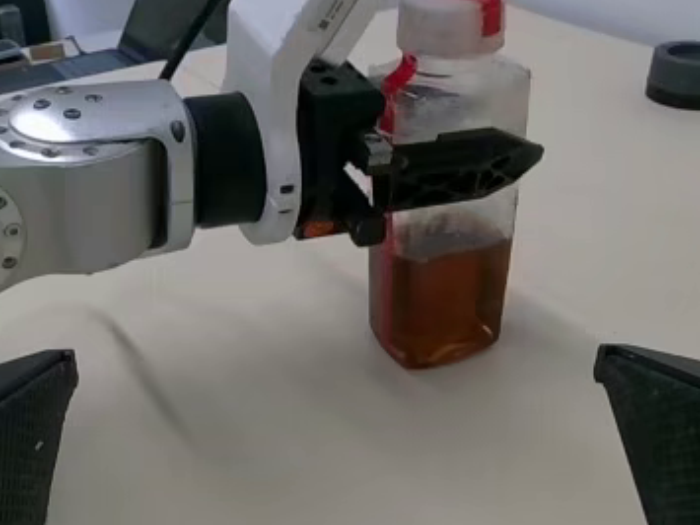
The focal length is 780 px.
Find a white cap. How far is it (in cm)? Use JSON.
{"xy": [452, 22], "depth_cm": 27.8}
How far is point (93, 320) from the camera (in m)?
0.379
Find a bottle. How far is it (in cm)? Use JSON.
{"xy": [442, 259], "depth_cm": 31.8}
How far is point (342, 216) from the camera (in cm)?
28.5
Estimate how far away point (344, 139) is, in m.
0.268
